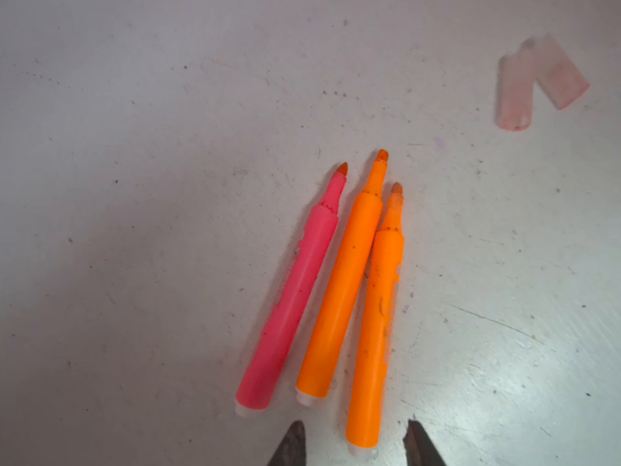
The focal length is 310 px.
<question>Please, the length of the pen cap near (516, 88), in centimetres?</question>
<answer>5 cm</answer>
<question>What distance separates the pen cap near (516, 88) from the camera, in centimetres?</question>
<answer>17 cm</answer>
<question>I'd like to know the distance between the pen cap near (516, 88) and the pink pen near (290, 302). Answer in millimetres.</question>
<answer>168 mm</answer>
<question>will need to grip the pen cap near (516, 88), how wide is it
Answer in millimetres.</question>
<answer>20 mm</answer>
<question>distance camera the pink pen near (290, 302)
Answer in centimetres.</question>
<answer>14 cm</answer>
